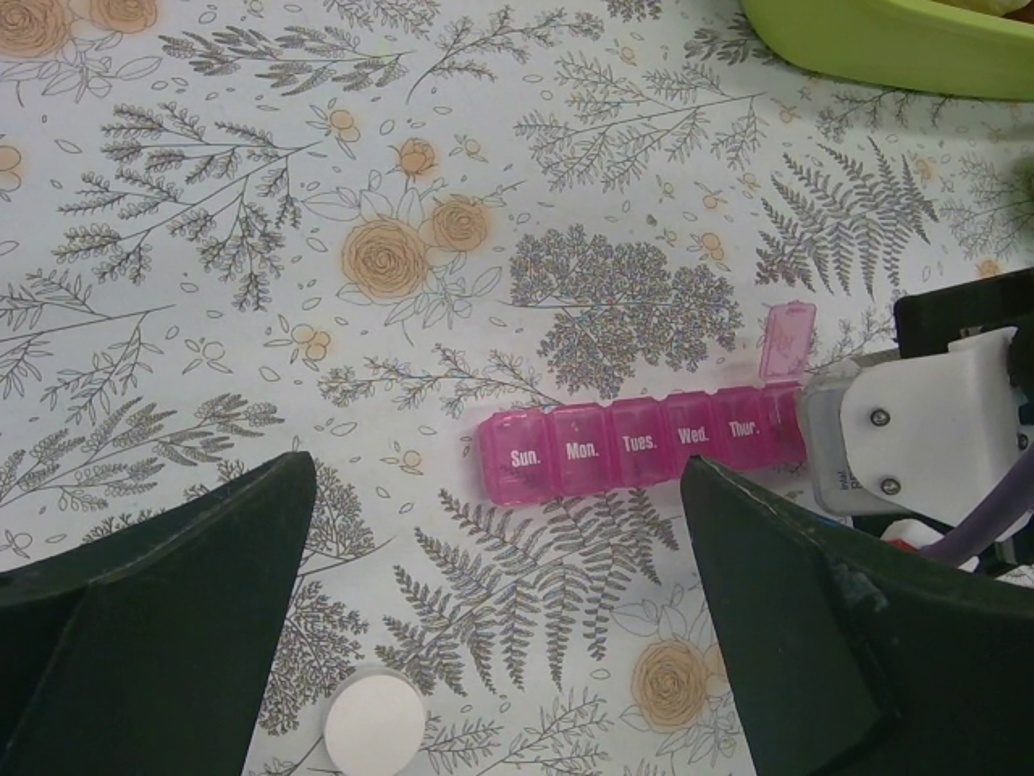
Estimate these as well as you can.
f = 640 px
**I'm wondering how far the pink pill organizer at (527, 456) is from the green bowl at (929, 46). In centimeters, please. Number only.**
32.6

